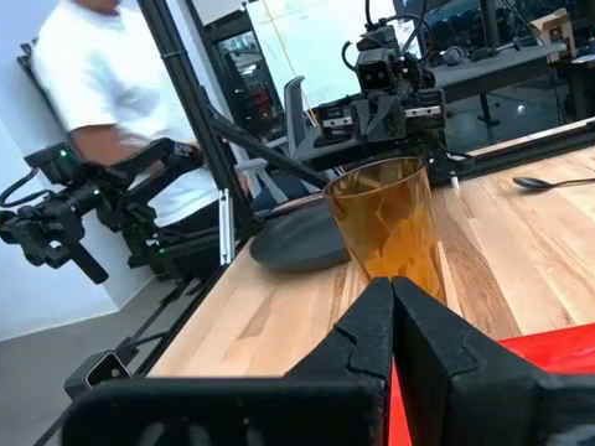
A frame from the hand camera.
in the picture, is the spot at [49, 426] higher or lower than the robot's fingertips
lower
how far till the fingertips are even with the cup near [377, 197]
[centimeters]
17.7
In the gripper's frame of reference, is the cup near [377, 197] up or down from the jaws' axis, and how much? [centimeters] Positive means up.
-2.6
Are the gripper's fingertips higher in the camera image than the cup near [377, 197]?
no
